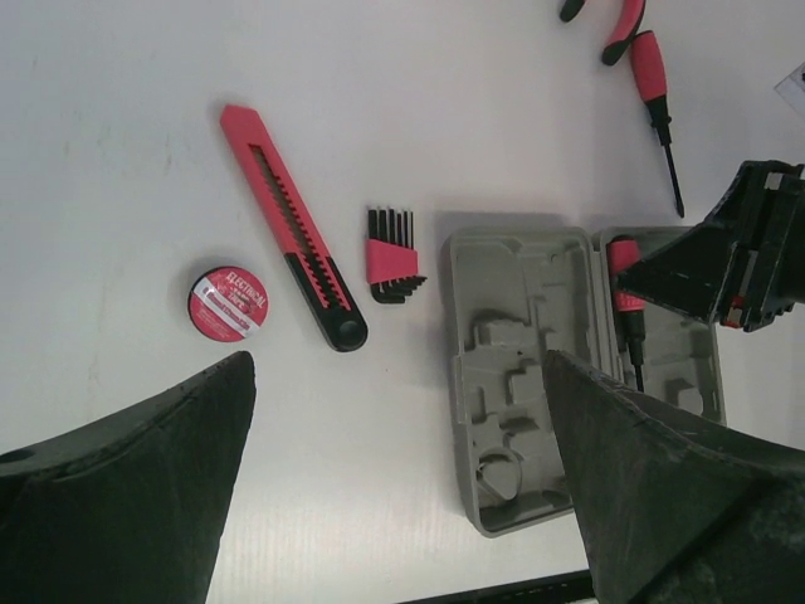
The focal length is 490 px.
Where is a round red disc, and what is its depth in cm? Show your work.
Position in the image: (228, 305)
Edge pixels: (189, 304), (268, 304)
Size in pixels = 268 - 189 = 79 px
True size: about 4.2 cm
Depth = focal length * true size / size in pixels = 490 * 4.2 / 79 = 26.1 cm
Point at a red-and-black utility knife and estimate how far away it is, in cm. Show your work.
Position in the image: (345, 330)
Edge pixels: (233, 106), (354, 349)
Size in pixels = sqrt((354 - 233)^2 + (349 - 106)^2) = 271 px
True size: about 15.9 cm
Depth = focal length * true size / size in pixels = 490 * 15.9 / 271 = 28.7 cm
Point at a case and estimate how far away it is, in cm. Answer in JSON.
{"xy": [526, 290], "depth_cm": 35.9}
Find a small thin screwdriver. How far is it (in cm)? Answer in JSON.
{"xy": [647, 57], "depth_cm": 41.5}
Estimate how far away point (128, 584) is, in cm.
8.2
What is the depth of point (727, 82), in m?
0.481
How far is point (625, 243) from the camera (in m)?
0.369
